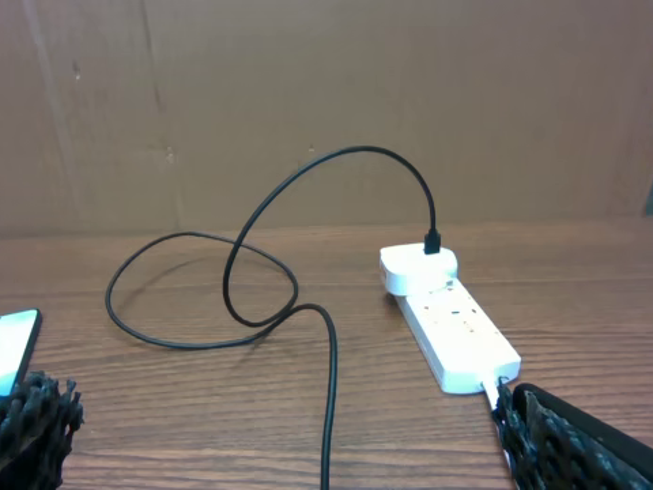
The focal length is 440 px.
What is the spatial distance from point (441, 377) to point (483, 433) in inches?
1.95

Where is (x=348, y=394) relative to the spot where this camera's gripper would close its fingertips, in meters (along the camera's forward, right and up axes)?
(0.250, 0.024, -0.081)

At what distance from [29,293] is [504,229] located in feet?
1.98

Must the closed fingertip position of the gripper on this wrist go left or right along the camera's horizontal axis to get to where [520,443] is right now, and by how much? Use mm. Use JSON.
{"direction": "right", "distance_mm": 47}

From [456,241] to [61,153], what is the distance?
54.6 cm

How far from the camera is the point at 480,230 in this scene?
0.62m

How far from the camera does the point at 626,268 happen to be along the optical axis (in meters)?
0.52

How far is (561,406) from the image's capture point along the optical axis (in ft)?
0.27

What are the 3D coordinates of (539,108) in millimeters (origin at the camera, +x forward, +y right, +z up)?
(586, 273, 176)

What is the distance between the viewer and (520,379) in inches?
14.13

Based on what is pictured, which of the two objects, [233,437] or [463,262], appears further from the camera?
[463,262]

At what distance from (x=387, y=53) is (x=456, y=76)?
0.09 metres

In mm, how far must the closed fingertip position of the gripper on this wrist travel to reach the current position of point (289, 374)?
279

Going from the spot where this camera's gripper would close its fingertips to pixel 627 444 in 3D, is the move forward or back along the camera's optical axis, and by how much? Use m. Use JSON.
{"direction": "back", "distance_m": 0.024}

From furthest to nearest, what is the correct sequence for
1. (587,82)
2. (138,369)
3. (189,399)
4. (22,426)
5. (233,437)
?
(587,82) > (138,369) > (189,399) > (233,437) > (22,426)

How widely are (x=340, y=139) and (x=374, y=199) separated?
9.8cm

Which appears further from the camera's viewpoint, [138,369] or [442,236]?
[442,236]

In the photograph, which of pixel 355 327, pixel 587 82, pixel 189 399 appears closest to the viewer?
pixel 189 399

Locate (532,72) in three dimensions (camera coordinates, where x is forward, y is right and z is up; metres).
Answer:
(0.567, 0.256, 0.215)

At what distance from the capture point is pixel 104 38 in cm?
51.9

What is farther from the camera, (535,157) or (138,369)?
(535,157)

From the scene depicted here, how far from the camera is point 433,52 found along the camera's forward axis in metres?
0.55

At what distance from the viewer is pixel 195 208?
2.044 feet

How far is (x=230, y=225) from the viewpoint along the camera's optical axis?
63.6cm

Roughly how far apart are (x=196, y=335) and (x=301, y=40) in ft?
1.21

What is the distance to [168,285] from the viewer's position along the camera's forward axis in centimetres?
49.3

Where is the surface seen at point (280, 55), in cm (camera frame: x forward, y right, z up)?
(54.1, -5.7, 23.5)
